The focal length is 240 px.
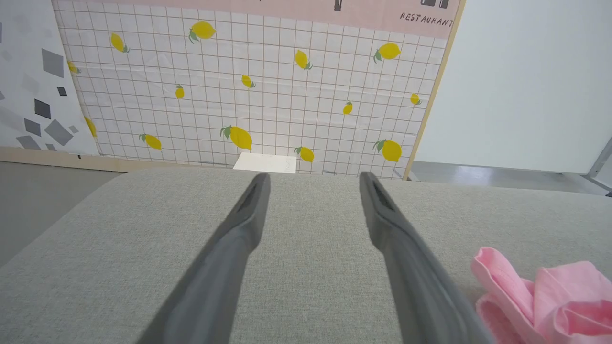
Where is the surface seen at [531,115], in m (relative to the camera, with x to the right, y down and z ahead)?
(1.044, -0.214, 1.025)

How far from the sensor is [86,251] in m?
0.238

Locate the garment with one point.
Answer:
(549,301)

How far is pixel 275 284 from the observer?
21.8 cm

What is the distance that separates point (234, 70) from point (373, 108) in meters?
0.497

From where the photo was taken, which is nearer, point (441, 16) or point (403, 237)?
point (403, 237)

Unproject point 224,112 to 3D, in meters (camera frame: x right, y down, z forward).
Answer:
(-0.288, -0.183, 0.840)

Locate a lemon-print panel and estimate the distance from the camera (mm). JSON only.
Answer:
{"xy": [248, 95], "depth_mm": 813}

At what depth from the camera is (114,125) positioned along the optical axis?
0.861 meters

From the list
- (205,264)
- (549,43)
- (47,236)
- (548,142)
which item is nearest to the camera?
(205,264)

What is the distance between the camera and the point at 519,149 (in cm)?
111.1

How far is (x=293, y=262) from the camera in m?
0.242

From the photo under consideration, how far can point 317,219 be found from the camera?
0.304 meters

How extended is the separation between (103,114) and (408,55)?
1.098 m

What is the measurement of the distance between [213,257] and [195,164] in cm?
97.0

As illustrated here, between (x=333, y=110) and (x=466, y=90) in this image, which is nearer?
(x=333, y=110)

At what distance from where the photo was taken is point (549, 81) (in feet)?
3.117

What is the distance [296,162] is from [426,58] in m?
0.571

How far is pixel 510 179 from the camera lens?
119.2 cm
